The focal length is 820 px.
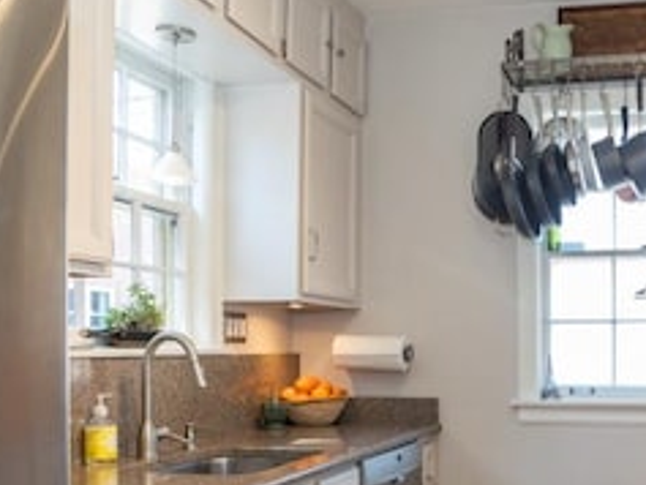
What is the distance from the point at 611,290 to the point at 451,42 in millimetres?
1222

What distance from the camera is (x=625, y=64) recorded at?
301 centimetres

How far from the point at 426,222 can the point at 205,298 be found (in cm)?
96

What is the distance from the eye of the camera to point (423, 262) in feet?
11.2

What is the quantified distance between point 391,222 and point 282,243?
0.63 metres

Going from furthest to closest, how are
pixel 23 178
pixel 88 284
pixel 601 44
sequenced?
pixel 601 44 → pixel 88 284 → pixel 23 178

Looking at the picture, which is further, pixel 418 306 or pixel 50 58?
pixel 418 306

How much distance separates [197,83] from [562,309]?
161 centimetres

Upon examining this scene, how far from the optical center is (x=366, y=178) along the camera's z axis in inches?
141

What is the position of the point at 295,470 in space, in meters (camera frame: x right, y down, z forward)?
(-0.07, 0.59, 2.13)

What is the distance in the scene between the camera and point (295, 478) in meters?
2.08

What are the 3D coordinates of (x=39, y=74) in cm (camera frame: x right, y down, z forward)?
(-34, -20, 117)

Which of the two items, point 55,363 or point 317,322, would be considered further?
point 317,322

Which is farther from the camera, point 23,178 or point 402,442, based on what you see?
point 402,442

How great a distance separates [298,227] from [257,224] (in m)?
0.15

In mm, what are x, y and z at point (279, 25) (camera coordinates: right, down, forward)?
(-116, -702, 2922)

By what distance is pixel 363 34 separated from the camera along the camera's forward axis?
11.9 feet

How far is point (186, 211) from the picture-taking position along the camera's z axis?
10.1 ft

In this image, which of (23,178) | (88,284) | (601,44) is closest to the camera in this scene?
(23,178)

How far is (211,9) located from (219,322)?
1113 mm

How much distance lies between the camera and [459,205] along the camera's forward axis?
339 centimetres

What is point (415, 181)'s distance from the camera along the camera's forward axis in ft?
11.4

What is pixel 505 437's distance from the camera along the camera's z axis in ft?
10.5
